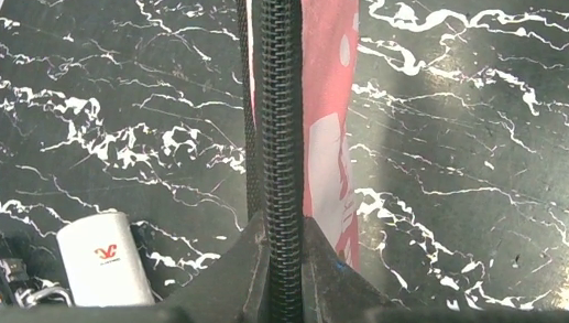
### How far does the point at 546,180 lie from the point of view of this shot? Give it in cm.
36.6 cm

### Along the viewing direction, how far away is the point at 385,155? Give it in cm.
41.1 cm

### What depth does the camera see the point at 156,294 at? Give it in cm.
46.5 cm

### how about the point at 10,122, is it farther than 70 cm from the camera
nope

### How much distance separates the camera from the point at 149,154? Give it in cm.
49.6 cm

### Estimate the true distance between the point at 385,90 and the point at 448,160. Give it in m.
0.082 m

